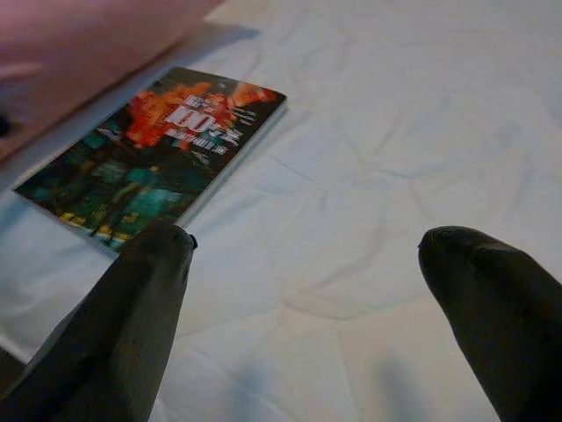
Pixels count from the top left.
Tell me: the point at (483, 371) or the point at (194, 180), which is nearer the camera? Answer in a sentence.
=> Weighing the point at (483, 371) against the point at (194, 180) for camera distance, the nearer is the point at (483, 371).
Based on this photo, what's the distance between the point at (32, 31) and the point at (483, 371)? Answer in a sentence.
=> The distance separating the point at (32, 31) and the point at (483, 371) is roughly 13.0 in.
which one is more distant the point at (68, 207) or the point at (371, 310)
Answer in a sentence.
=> Comparing the point at (371, 310) and the point at (68, 207), the more distant object is the point at (68, 207).
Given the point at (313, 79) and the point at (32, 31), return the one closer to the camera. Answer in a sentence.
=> Out of the point at (313, 79) and the point at (32, 31), closest to the camera is the point at (32, 31).
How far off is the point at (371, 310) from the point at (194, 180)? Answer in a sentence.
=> The point at (194, 180) and the point at (371, 310) sit about 6.4 in from each other.
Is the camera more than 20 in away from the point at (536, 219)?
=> No.
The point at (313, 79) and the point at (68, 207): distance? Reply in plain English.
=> Straight-line distance, the point at (313, 79) to the point at (68, 207): 10.1 in.
